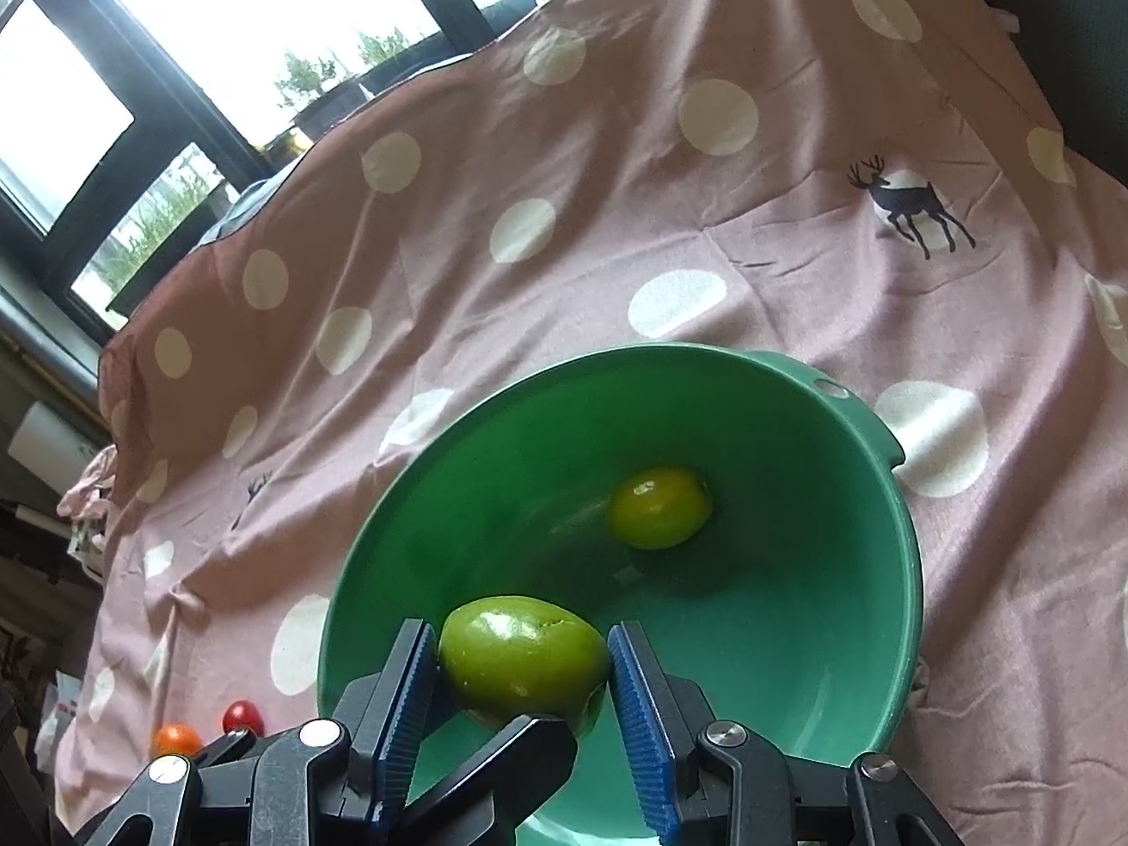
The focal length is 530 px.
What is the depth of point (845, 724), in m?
0.125
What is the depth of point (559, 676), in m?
0.106
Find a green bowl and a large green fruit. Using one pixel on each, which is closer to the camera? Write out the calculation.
Green bowl: pixel (790, 609), depth ≈ 18.5 cm
Large green fruit: pixel (513, 655), depth ≈ 10.8 cm
Comparison: 10.8 < 18.5
Closer to the camera: large green fruit
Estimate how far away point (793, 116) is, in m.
0.287
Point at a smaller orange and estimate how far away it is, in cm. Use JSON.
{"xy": [174, 737], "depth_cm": 29.9}
